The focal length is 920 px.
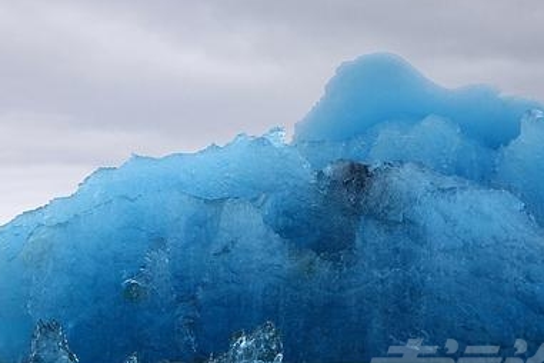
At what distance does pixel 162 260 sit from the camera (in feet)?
90.4

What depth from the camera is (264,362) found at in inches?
998

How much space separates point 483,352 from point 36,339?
43.2ft

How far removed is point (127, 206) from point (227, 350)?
17.8ft

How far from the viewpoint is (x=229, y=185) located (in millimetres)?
30182

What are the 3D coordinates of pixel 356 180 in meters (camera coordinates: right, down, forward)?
(2.67, -0.03, 29.47)

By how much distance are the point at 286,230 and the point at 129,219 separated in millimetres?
5063

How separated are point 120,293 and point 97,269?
42.0 inches

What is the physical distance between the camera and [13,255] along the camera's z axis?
2988 cm

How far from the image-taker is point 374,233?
28.1m

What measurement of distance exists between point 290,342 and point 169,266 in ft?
14.1

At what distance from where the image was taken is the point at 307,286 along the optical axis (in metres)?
27.6

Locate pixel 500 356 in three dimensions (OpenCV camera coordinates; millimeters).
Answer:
(6605, 5069, 27341)

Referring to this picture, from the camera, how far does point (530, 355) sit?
1078 inches

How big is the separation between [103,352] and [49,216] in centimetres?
537

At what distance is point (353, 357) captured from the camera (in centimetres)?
2805

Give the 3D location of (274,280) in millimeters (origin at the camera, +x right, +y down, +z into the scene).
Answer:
(77, 2966, 27602)

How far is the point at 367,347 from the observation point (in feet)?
91.6
